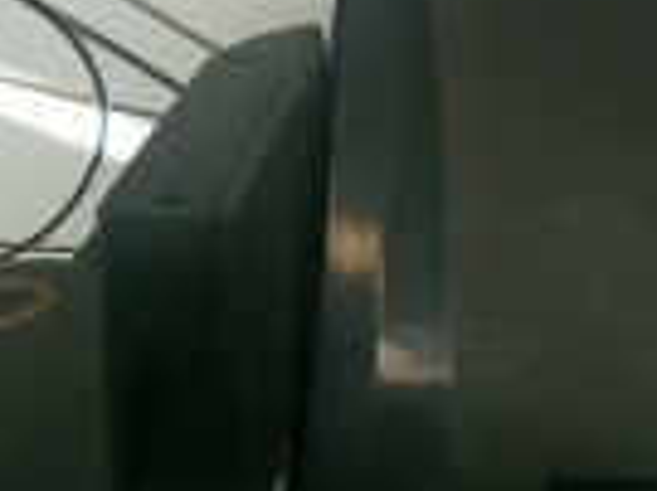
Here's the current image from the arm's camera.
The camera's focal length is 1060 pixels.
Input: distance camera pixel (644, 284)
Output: 7.8 cm
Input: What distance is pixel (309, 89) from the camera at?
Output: 9.2 cm
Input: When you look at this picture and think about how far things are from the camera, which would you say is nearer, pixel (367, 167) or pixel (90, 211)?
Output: pixel (367, 167)
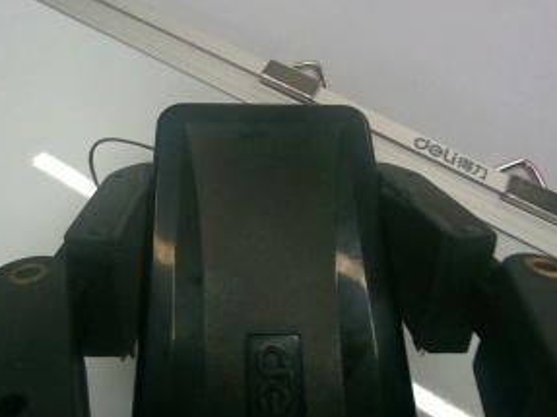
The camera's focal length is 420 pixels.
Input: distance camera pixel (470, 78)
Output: 16.0 cm
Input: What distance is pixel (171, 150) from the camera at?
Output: 9.1 cm
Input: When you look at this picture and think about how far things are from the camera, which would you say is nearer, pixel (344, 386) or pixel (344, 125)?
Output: pixel (344, 386)
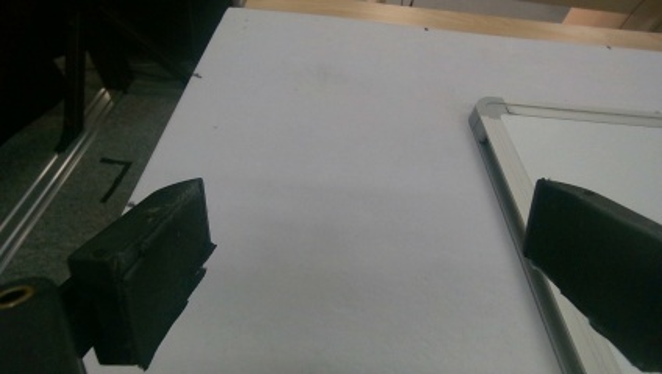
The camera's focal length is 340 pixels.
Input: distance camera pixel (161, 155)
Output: 20.0 cm
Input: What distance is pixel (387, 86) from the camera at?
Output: 27.2 cm
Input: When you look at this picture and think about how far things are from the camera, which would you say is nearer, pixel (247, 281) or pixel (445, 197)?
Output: pixel (247, 281)
